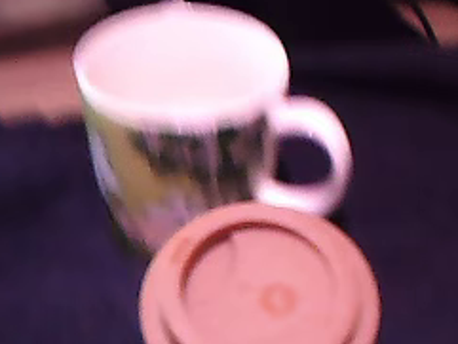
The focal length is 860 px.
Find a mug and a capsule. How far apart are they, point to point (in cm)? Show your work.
Mug: pixel (181, 122), depth ~ 30.3 cm
Capsule: pixel (259, 308), depth ~ 10.1 cm
Gap across the image ~ 3.5 cm
Depth gap = 30.3 - 10.1 = 20.2 cm
Straight-line distance = sqrt(gap across the image**2 + depth gap**2) = sqrt(3.5**2 + 20.2**2) = 20.5 cm
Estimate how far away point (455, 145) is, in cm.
40.4
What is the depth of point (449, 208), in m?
0.371
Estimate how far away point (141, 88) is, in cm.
36.8
